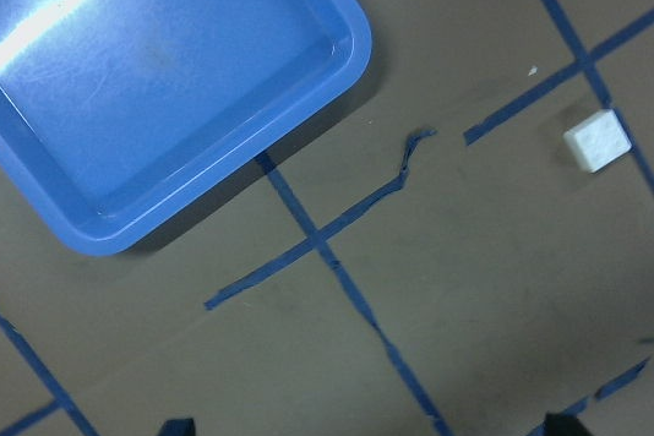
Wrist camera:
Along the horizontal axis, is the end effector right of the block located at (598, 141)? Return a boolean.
false
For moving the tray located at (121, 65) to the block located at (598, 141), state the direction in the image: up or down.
down
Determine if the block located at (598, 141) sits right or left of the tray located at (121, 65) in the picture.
right
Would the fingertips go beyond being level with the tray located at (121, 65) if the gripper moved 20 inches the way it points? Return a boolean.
true
